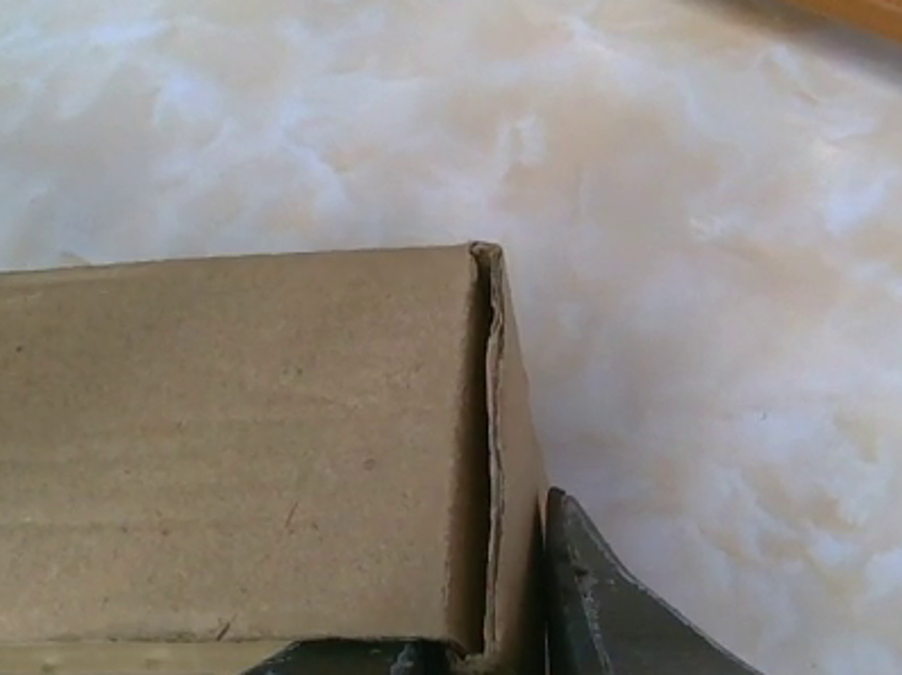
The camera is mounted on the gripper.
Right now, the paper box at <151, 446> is 66mm from the gripper tips.
